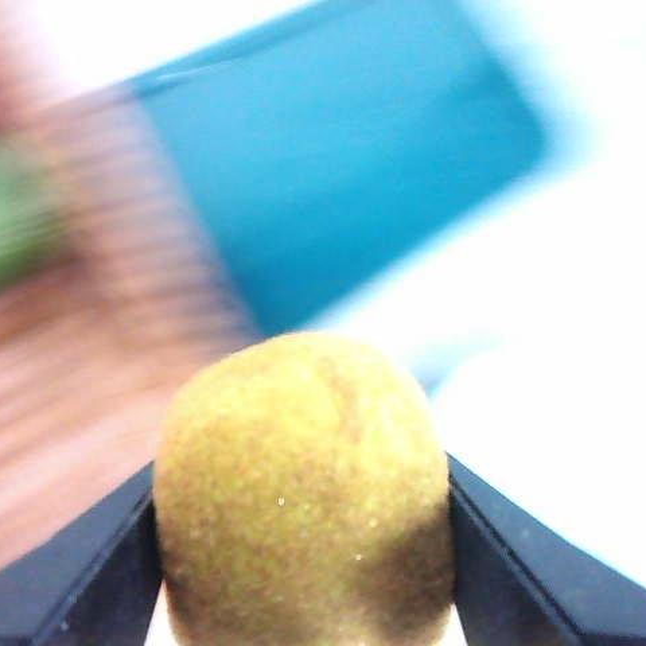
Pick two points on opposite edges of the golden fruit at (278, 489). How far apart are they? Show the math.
Actual size ≈ 4.7 cm
Edge pixels: (154, 489), (448, 489)
Apparent size = 448 - 154 = 294 px
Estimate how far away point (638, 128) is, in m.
0.397
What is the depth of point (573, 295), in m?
0.359
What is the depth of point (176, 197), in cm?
31.6
